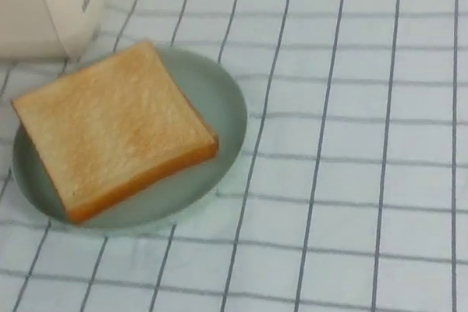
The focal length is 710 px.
Could you tell me the width of the toast at pixel <119, 132>? Roughly is fine.
Answer:
114 millimeters wide.
What depth does the camera see the mint-green plate at pixel <150, 210> at? Roughly is fine.
Answer:
The depth is 512 millimeters.
Say the depth of the toast at pixel <119, 132>. Roughly is fine.
Answer:
515 millimeters or so.
